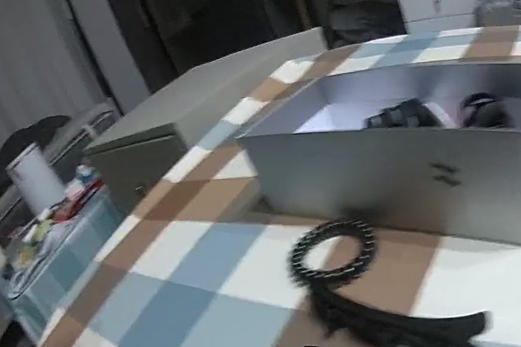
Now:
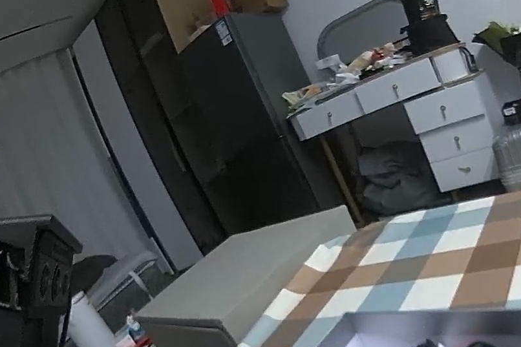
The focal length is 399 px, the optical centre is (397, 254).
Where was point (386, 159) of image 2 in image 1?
[358, 16]
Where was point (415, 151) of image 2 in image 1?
[390, 11]
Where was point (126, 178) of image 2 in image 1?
[86, 39]
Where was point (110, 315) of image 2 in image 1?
[63, 169]
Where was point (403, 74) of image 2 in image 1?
out of view
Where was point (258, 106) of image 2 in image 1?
out of view
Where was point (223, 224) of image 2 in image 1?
hidden
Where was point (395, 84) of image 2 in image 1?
out of view
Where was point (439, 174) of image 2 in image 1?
hidden
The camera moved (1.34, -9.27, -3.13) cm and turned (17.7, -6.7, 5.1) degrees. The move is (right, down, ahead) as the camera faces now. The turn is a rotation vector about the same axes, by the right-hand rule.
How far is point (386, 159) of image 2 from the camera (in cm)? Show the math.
Same point in image 1: (358, 16)
Lens distortion: too large to triangulate
Depth by eye ≈ 208.7 cm
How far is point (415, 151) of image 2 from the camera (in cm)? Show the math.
Same point in image 1: (390, 11)
Lens distortion: too large to triangulate
Depth by eye ≈ 206.5 cm
